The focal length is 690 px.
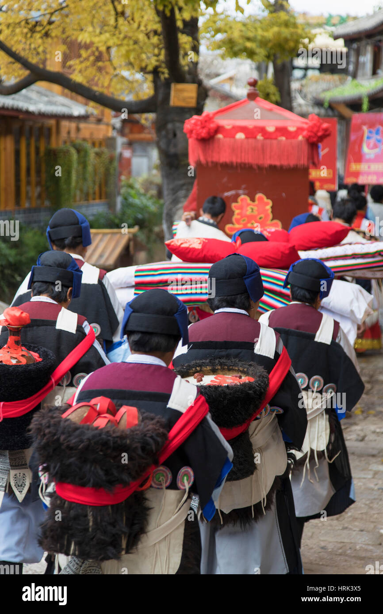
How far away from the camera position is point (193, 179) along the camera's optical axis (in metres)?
10.0

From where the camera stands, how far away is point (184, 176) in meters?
10.1

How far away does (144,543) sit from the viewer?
7.86 feet

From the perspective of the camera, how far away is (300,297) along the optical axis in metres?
3.93

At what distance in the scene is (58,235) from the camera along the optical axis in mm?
4352

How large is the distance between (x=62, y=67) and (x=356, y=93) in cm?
857

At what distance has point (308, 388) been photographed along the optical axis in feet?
12.8

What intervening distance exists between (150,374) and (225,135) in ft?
16.0

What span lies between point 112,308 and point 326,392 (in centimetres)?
147

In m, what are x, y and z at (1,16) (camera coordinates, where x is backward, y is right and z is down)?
(-10.36, -2.86, -4.36)

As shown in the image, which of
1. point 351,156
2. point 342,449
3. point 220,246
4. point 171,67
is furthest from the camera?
point 351,156

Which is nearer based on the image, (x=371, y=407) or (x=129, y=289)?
(x=129, y=289)

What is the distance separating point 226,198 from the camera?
705cm

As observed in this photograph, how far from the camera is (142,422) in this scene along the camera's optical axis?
2.23 metres

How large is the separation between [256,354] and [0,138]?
36.7ft

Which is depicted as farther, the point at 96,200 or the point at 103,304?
the point at 96,200

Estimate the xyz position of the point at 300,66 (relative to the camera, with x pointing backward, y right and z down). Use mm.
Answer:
(-22859, 3625, -7960)

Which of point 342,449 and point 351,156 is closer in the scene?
point 342,449

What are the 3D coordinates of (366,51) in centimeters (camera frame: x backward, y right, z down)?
(-2084, 528, -774)

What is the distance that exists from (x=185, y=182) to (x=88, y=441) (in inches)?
324

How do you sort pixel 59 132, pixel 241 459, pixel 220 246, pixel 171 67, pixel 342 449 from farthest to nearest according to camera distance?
pixel 59 132
pixel 171 67
pixel 220 246
pixel 342 449
pixel 241 459

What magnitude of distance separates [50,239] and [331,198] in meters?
12.4

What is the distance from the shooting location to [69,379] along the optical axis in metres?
3.36
